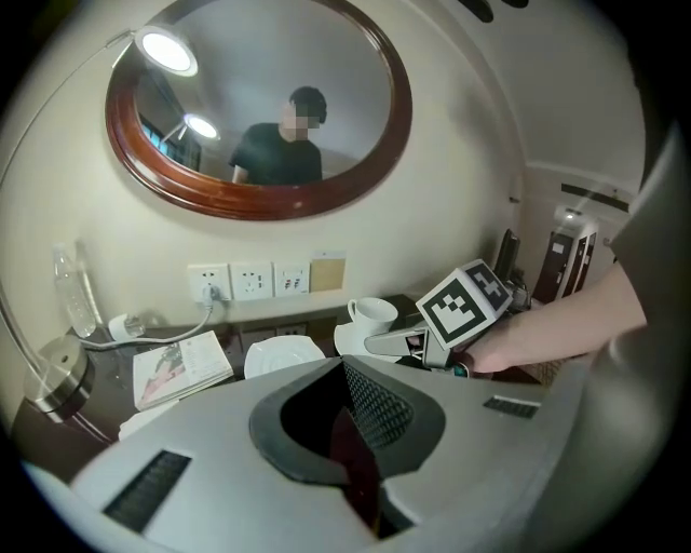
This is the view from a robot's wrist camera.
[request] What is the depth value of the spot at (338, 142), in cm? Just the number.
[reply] 32.5
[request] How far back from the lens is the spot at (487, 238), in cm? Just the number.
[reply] 108.7
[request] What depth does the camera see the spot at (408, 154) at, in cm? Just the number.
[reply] 44.5
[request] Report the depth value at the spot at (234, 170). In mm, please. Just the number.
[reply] 247
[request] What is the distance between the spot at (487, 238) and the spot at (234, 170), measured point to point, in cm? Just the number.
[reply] 165.2
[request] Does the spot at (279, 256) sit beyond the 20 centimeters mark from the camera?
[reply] yes
